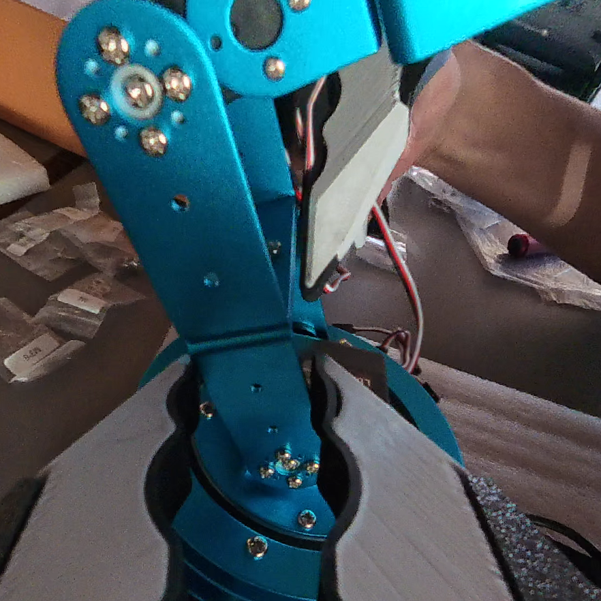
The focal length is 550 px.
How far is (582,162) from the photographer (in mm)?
367

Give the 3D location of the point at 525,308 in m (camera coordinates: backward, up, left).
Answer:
(-0.457, -0.013, -0.175)

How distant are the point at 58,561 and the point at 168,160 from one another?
0.224 feet

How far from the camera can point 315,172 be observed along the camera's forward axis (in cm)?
17.5

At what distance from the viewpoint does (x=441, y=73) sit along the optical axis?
0.901ft

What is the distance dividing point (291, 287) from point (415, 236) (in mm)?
346

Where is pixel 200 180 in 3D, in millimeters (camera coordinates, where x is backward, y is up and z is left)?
(-103, 20, 18)

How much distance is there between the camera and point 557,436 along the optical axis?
34.7 cm

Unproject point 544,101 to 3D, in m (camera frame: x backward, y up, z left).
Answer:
(-0.347, 0.103, -0.132)

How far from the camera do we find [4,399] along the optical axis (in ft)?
0.83

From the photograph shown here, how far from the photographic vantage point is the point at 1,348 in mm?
274

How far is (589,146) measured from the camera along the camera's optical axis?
14.37 inches

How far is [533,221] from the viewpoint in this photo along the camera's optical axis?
1.270 ft

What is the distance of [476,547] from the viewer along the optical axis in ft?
0.25
